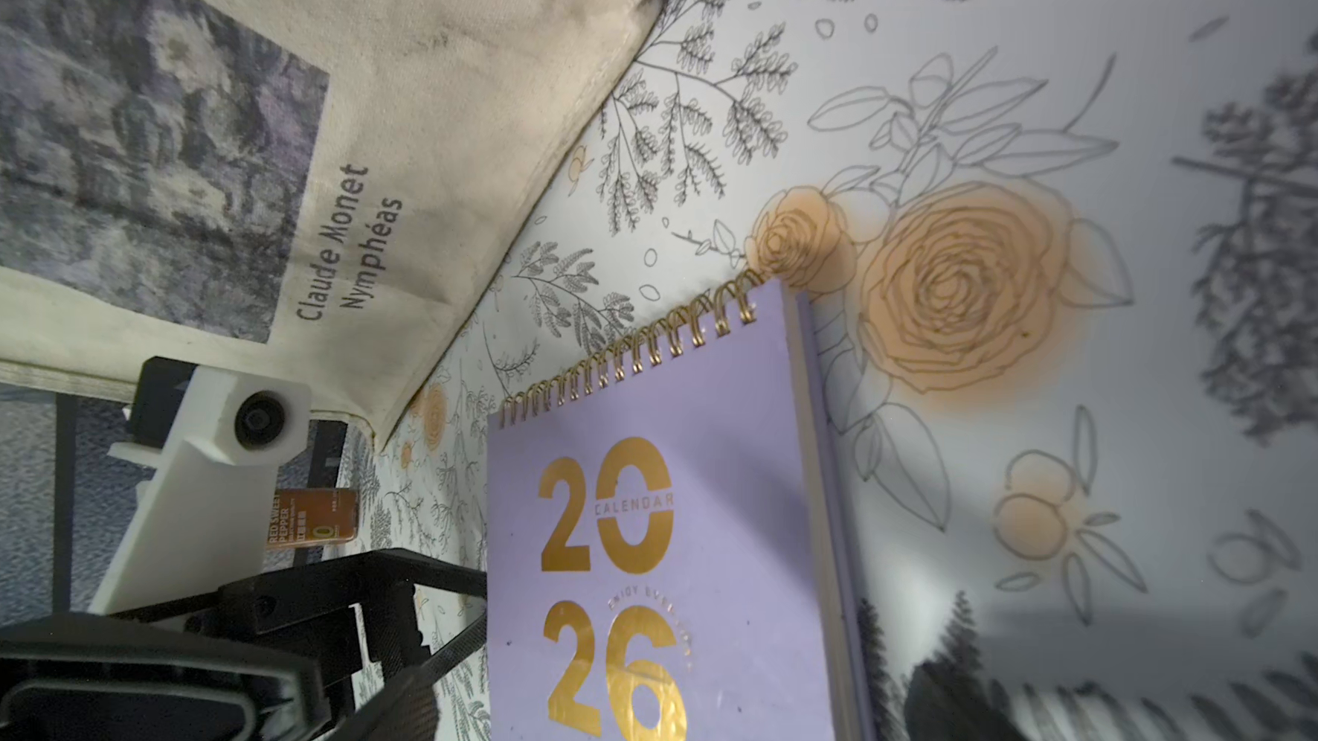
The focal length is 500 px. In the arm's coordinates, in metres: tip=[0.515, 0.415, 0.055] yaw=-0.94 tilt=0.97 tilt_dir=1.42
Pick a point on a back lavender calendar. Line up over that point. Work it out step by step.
Back lavender calendar: at (680, 723)
Spot straight below the gripper: (745, 666)
Error right in the picture: about -0.020 m
Error up in the picture: about -0.017 m
Picture right, in the arm's axes = (cos(yaw), sin(yaw)) = (cos(-0.94), sin(-0.94)) = (0.590, -0.808)
Picture up, in the arm's axes = (-sin(yaw), cos(yaw)) = (0.808, 0.590)
Move = error right * picture right + error up * picture up = -0.020 * (0.590, -0.808) + (-0.017) * (0.808, 0.590) = (-0.026, 0.006) m
Target = tip + move = (0.515, 0.415) + (-0.026, 0.006) = (0.489, 0.421) m
Length of the move = sqrt((-0.026)^2 + 0.006^2) = 0.027 m
Lined up already (within 0.02 m)? 0.027 >= 0.02, so no
